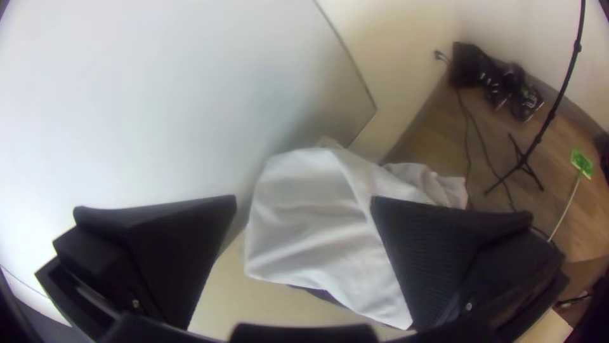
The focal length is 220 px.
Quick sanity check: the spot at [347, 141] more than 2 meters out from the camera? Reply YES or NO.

NO

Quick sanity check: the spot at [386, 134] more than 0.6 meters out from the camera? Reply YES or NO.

YES

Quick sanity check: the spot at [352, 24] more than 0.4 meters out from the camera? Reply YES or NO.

YES

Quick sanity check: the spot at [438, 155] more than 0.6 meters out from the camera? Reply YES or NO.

YES

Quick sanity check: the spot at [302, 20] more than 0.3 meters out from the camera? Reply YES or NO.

YES

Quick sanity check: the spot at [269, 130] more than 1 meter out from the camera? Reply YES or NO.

NO

